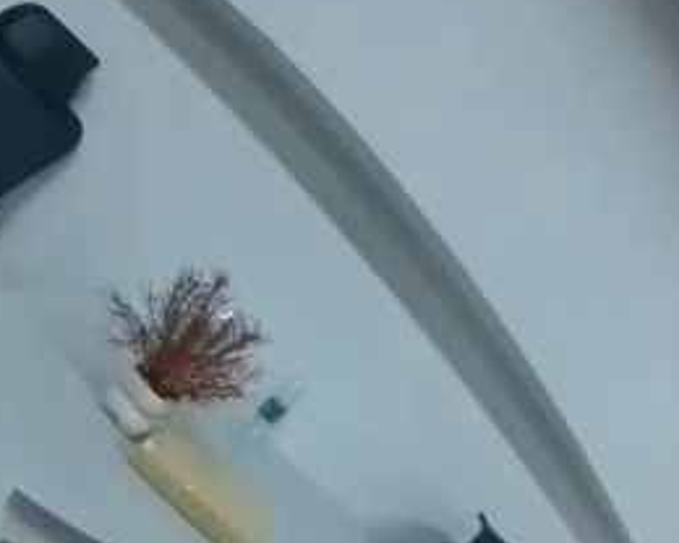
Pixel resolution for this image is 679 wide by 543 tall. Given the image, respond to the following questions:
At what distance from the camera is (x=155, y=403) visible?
20.66 inches

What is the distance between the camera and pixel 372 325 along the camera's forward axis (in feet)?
3.78

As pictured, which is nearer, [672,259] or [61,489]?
[61,489]

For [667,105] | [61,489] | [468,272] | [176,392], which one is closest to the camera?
[61,489]

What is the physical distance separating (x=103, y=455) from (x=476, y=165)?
107.6 cm

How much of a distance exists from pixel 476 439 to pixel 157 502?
1.06m

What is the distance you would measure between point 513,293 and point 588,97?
2.371ft

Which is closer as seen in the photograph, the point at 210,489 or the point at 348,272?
the point at 210,489

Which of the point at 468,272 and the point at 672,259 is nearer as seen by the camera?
the point at 468,272

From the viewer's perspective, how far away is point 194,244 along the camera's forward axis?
1.09m

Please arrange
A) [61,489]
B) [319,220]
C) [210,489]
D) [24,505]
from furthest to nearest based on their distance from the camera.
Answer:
[319,220], [210,489], [61,489], [24,505]

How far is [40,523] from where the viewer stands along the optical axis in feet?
0.75

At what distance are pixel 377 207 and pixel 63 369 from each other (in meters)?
0.90

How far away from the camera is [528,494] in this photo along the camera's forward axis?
1194 millimetres

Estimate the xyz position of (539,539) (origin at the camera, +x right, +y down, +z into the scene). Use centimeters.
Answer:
(80.4, 100.2, 118.8)

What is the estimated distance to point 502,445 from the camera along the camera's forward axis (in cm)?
119.2

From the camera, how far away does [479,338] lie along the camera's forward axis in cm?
120.8

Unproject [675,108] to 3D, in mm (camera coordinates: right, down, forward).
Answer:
(1214, -726, 1278)

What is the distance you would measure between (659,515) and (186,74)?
7.685ft

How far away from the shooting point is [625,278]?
45.85 inches

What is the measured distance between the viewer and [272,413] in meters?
1.04

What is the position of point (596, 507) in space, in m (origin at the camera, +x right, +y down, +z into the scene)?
(1.069, 0.889, 1.216)

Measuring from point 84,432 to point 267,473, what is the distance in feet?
1.71
